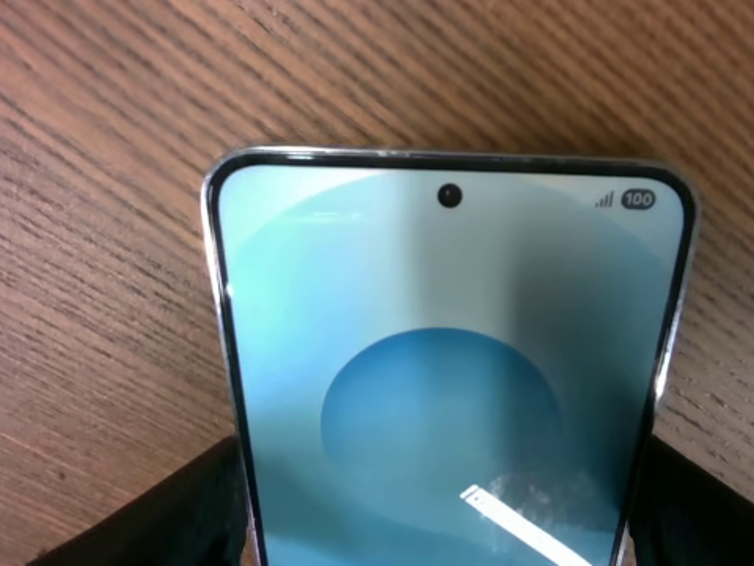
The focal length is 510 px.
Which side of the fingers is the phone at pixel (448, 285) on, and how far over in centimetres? 0.2 cm to the right
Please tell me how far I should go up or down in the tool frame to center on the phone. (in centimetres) 3.9 cm up
